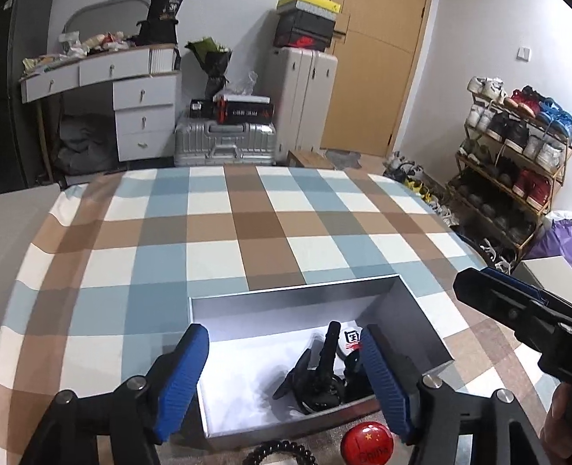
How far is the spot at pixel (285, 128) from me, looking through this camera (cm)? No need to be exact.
Around 140 centimetres.
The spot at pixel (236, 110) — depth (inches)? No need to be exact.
Around 44 inches.
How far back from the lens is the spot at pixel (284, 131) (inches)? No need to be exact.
Around 55 inches.
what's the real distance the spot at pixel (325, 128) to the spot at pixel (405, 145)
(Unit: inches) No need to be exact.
Around 30 inches.
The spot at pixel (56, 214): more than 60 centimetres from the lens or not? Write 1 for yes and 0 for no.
0
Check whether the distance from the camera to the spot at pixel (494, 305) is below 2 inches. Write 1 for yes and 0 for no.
0
